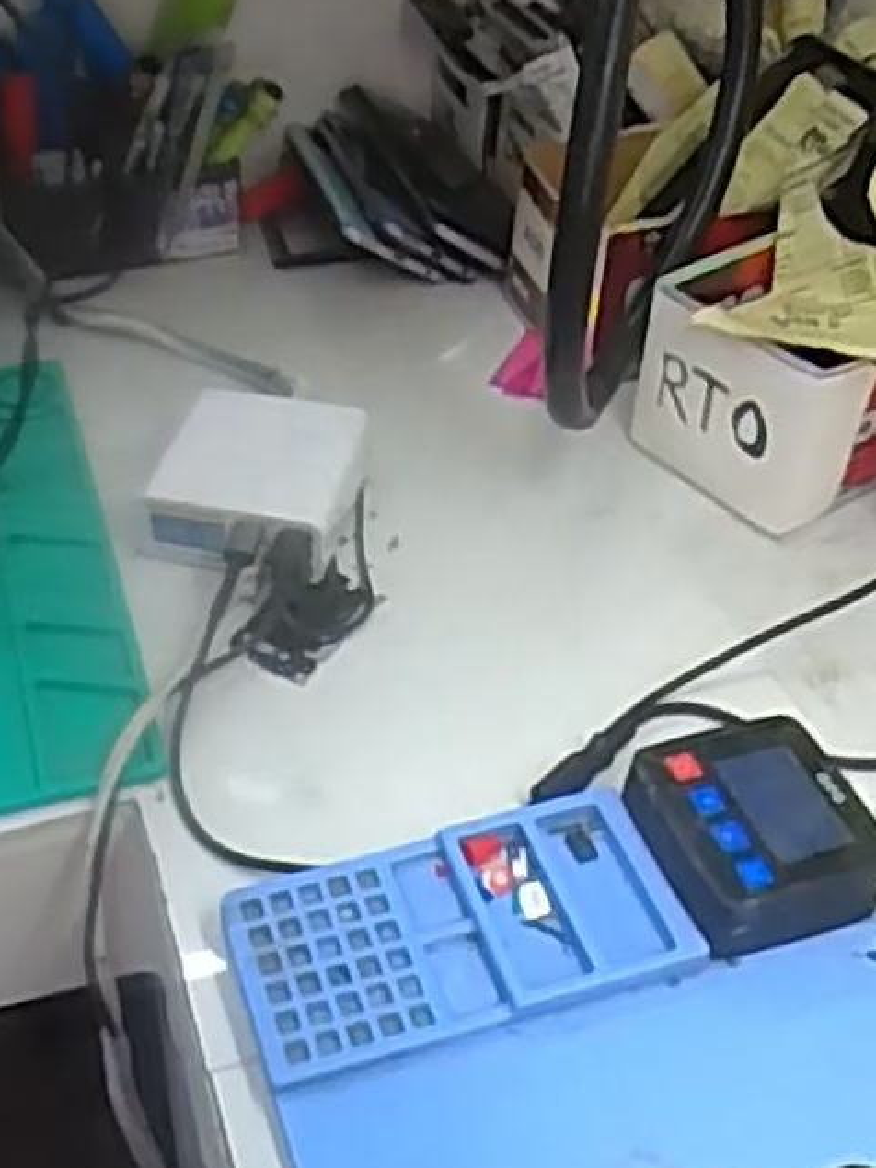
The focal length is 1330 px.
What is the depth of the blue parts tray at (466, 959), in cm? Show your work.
Edges: (242, 997), (662, 874)
Physical span ≈ 14.8 cm
Apparent span = √((662 - 242)² + (997 - 874)²) = 438 px
Distance = focal length · physical span / apparent span = 1330 · 14.8 / 438 = 44.9 cm
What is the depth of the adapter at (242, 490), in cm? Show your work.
Edges: (147, 483), (363, 483)
Physical span ≈ 10.2 cm
Apparent span = 363 - 147 = 216 px
Distance = focal length · physical span / apparent span = 1330 · 10.2 / 216 = 62.8 cm
